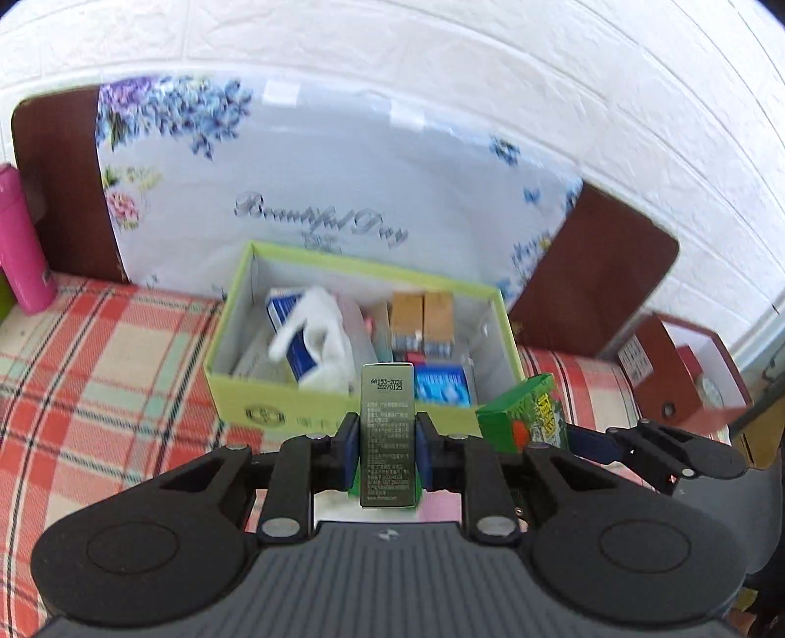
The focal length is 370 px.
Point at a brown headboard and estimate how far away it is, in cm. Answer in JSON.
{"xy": [598, 275], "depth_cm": 38.5}
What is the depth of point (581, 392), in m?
0.441
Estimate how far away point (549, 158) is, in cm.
29.0
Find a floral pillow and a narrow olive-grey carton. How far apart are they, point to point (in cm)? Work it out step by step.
Floral pillow: pixel (319, 186), depth ≈ 30.0 cm
Narrow olive-grey carton: pixel (386, 432), depth ≈ 13.2 cm
Difference in the image plane ≈ 17.6 cm
Depth difference = 30.0 - 13.2 = 16.8 cm
Straight-line distance = sqrt(difference in the image plane^2 + depth difference^2) = sqrt(17.6^2 + 16.8^2) = 24.3 cm
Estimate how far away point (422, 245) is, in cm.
35.2
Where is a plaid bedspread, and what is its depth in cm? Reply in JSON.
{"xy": [98, 373], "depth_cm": 28.9}
